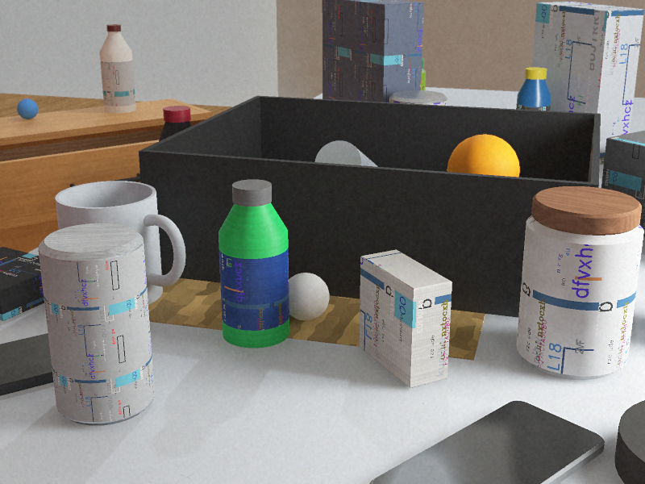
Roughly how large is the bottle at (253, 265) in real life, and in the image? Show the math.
Physical size: about 13.1 cm
Edges: (252, 179), (255, 347)
Apparent size = sqrt((255 - 252)^2 + (347 - 179)^2) = 168 px
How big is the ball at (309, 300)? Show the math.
Physical size: about 3.8 cm
Edges: (309, 273), (309, 319)
Apparent size = 319 - 273 = 46 px
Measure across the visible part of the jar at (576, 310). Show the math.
Physical size: about 14.1 cm
Edges: (571, 378), (588, 187)
Apparent size = sqrt((588 - 571)^2 + (378 - 187)^2) = 192 px
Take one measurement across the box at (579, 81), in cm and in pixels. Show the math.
Physical size: about 13.1 cm
Edges: (545, 78), (635, 88)
Apparent size = sqrt((635 - 545)^2 + (88 - 78)^2) = 91 px
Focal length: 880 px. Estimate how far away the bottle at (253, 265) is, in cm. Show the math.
Depth = focal length * physical size / apparent size = 880 * 13.1 / 168 = 68.6 cm
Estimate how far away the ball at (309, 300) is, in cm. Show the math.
Depth = focal length * physical size / apparent size = 880 * 3.8 / 46 = 72.7 cm
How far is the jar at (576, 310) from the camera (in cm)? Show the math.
Depth = focal length * physical size / apparent size = 880 * 14.1 / 192 = 64.6 cm
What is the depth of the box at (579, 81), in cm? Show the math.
Depth = focal length * physical size / apparent size = 880 * 13.1 / 91 = 126.7 cm
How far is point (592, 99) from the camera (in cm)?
120.7
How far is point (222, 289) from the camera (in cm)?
68.8
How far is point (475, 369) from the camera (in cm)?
65.5
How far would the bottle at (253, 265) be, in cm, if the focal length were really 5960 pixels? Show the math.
Depth = focal length * physical size / apparent size = 5960 * 13.1 / 168 = 464.7 cm
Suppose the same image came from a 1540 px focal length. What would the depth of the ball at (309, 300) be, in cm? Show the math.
Depth = focal length * physical size / apparent size = 1540 * 3.8 / 46 = 127.2 cm
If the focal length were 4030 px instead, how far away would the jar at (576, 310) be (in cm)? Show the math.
Depth = focal length * physical size / apparent size = 4030 * 14.1 / 192 = 296.0 cm
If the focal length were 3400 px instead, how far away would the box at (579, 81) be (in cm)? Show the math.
Depth = focal length * physical size / apparent size = 3400 * 13.1 / 91 = 489.5 cm
